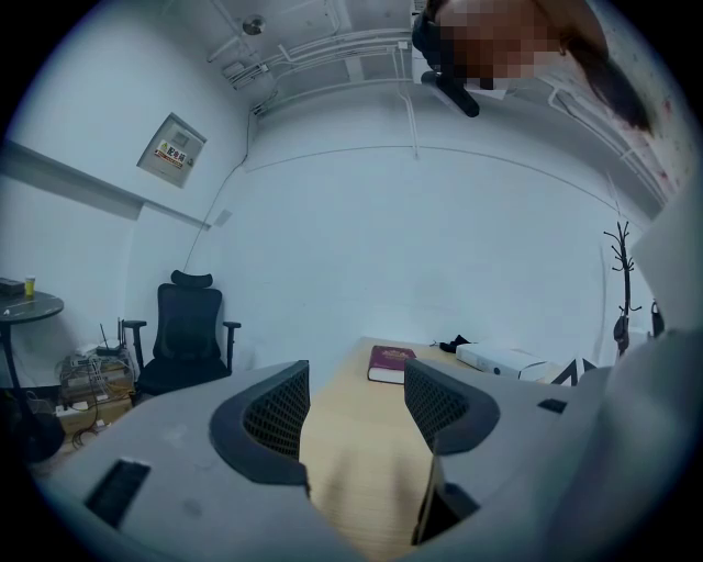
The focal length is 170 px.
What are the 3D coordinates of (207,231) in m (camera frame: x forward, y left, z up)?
(1.196, 1.359, 0.456)

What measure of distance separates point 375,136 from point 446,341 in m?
1.549

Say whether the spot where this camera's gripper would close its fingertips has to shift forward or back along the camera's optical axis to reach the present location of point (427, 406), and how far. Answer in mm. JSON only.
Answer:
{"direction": "back", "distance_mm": 44}

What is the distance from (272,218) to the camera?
1171 millimetres

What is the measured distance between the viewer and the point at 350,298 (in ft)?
3.218

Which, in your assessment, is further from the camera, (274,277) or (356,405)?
(274,277)

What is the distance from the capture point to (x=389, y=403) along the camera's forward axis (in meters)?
0.321

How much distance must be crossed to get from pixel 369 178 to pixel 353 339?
3.497 feet

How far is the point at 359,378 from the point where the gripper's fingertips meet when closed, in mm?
397

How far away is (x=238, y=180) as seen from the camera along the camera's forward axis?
1.316 meters

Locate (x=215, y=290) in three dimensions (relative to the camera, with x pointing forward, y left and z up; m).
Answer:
(1.108, 1.119, -0.079)

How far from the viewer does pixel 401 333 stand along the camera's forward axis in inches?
35.44

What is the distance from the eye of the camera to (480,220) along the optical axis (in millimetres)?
860

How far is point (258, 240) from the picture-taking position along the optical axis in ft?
3.868

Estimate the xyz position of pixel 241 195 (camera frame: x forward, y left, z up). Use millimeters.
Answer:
(1299, 1082, 807)

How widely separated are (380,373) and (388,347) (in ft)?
0.689

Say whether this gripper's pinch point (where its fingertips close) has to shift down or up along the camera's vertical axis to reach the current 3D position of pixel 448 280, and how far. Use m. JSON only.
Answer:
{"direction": "up", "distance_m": 0.054}

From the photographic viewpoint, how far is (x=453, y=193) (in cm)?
91.0

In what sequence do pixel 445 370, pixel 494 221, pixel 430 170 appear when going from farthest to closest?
1. pixel 430 170
2. pixel 494 221
3. pixel 445 370

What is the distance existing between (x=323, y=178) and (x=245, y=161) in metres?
1.083

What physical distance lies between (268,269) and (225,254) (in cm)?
56.0

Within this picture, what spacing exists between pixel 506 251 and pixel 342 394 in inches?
45.66

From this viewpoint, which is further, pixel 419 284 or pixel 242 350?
pixel 242 350

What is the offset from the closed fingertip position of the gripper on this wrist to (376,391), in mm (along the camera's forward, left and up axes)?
(263, -45, -227)

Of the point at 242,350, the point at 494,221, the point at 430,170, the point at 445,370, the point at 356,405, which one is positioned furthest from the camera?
the point at 242,350

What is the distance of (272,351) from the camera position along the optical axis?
1.058 metres

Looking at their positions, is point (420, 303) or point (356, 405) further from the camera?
point (420, 303)
